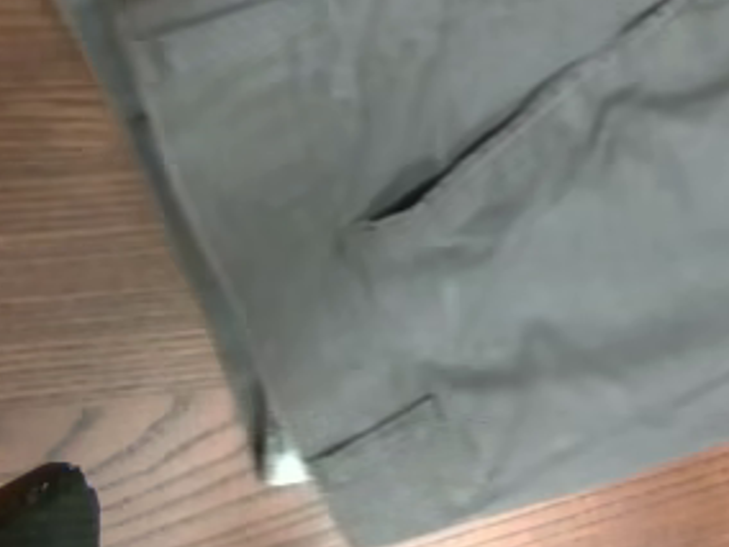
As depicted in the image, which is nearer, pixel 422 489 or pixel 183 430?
pixel 183 430

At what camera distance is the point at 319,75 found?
0.280 m

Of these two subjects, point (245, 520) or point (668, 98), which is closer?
point (668, 98)

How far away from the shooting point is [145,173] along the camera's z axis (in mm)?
284

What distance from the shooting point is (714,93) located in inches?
11.85

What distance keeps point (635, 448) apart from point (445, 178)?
0.499ft

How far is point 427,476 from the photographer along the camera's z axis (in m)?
0.344

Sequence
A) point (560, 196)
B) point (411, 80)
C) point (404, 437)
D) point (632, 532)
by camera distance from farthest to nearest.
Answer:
point (632, 532) → point (404, 437) → point (560, 196) → point (411, 80)

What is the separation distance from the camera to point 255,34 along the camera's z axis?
0.273m

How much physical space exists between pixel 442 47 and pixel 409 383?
128mm

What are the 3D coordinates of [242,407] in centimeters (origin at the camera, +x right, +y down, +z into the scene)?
(-4.3, 4.8, 32.0)

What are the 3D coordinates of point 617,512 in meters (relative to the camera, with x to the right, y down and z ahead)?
(0.113, 0.107, 0.366)

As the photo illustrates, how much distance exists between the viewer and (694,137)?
1.004 feet

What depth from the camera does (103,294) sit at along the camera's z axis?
0.975ft

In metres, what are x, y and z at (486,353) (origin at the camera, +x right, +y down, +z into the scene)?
(0.049, 0.031, 0.327)

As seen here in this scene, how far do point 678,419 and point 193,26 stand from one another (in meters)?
0.252

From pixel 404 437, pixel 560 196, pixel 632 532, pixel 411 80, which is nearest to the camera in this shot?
pixel 411 80

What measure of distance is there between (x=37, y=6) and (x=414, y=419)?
0.637 feet

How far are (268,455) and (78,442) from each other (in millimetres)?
66

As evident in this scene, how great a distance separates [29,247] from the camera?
0.289 m

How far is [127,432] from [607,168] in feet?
0.655

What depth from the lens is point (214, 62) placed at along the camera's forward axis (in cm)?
27.4

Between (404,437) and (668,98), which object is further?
(404,437)
